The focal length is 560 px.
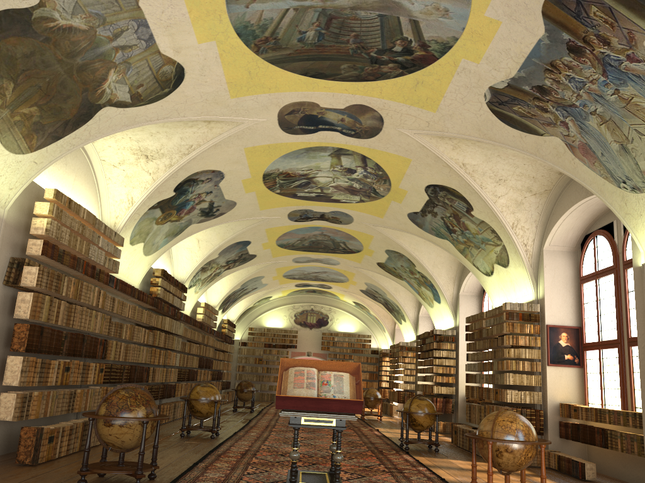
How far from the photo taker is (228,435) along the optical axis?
15.5 meters

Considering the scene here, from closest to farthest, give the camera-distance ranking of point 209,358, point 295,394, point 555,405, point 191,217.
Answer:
point 295,394 → point 555,405 → point 191,217 → point 209,358

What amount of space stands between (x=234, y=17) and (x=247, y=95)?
254 centimetres

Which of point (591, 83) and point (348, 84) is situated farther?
point (348, 84)

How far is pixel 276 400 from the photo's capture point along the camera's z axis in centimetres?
795

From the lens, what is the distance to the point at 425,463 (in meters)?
12.3

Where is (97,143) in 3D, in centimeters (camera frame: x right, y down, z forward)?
(-513, -249, 1272)

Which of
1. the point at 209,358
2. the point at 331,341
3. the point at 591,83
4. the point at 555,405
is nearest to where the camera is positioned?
the point at 591,83

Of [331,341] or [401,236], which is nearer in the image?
[401,236]

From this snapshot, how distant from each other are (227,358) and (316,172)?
817 inches

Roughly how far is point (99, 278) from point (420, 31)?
858 centimetres

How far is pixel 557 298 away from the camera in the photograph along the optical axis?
13940 millimetres

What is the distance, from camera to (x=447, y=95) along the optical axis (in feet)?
35.4

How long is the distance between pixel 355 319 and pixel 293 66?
30036mm

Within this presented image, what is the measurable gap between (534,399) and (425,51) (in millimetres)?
8571

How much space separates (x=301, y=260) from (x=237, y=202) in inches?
423

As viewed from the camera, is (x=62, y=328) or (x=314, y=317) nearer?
(x=62, y=328)

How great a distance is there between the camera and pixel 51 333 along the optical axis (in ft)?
33.9

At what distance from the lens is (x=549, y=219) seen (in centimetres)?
1391

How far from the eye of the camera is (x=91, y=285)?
12.0m

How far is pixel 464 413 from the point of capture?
20899 mm

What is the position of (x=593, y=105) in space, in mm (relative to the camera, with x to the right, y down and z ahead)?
(4330, -2346, 8918)

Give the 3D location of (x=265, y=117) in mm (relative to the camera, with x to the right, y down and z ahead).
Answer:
(-1281, -3046, 12549)
